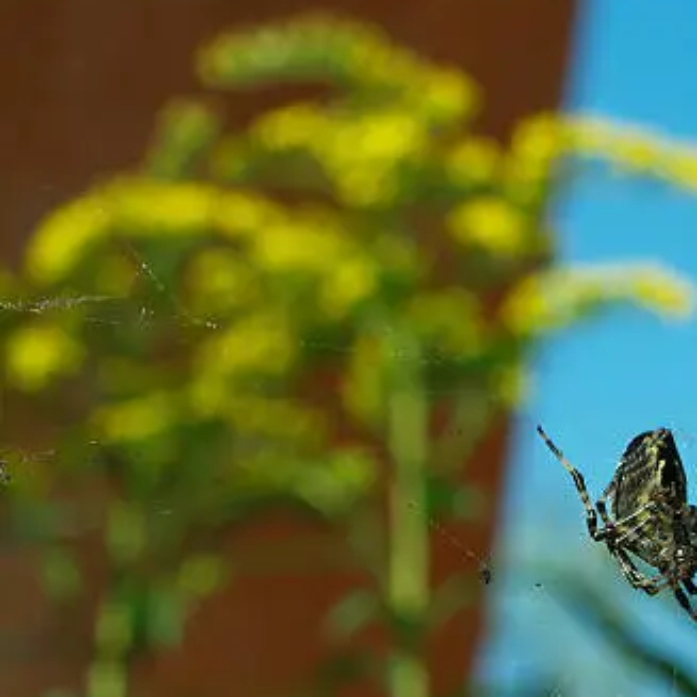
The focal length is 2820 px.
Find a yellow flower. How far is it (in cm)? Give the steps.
Position in the image: (593, 295)
Edges: (501, 305), (691, 284)
Size in the image = sqrt((691 - 501)^2 + (305 - 284)^2) = 191 px
Real size: about 4.1 cm
Depth = focal length * real size / size in the image = 2820 * 4.1 / 191 = 60.5 cm
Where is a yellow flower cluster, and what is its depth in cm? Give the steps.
Position in the image: (337, 65)
Edges: (203, 47), (476, 88)
Size in the image = sqrt((476 - 203)^2 + (88 - 47)^2) = 276 px
Real size: about 6.7 cm
Depth = focal length * real size / size in the image = 2820 * 6.7 / 276 = 68.5 cm
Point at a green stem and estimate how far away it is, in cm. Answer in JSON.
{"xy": [410, 655], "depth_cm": 62.3}
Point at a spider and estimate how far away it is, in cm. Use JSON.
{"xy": [653, 516], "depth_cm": 29.3}
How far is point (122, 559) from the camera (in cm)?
63.3
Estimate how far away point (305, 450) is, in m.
0.654
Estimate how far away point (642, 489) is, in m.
0.289
